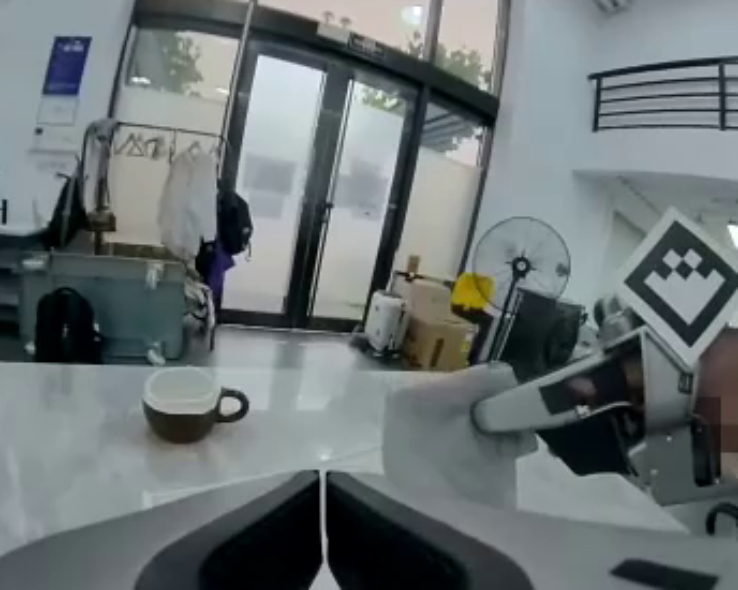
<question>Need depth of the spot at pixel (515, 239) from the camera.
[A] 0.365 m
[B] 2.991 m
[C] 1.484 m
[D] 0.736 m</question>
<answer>B</answer>
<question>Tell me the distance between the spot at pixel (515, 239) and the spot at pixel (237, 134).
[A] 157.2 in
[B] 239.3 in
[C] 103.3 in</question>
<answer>C</answer>
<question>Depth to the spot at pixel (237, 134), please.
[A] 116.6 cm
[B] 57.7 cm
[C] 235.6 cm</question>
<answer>C</answer>
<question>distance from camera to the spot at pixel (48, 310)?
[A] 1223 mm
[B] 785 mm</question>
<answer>A</answer>
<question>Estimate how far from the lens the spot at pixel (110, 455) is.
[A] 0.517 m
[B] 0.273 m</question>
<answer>B</answer>
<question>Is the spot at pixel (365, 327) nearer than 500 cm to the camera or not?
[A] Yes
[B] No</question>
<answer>A</answer>
